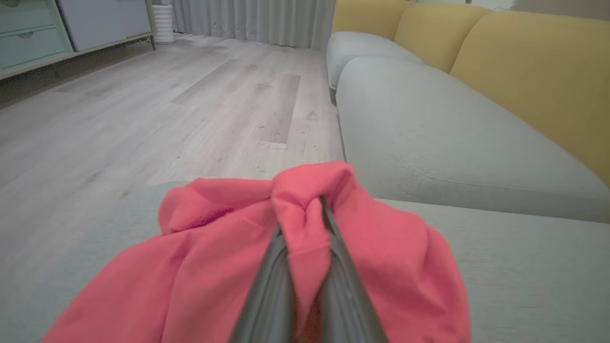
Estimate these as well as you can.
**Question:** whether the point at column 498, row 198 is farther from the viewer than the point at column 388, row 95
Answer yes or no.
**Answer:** No.

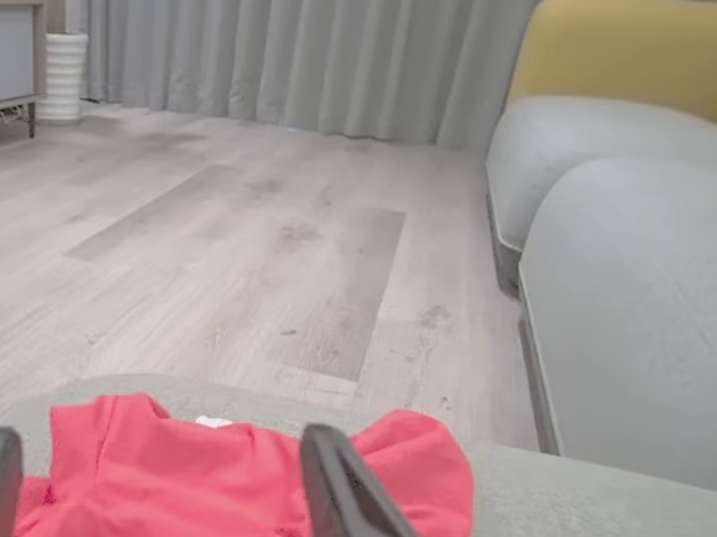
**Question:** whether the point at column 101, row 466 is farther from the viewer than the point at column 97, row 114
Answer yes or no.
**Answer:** No.

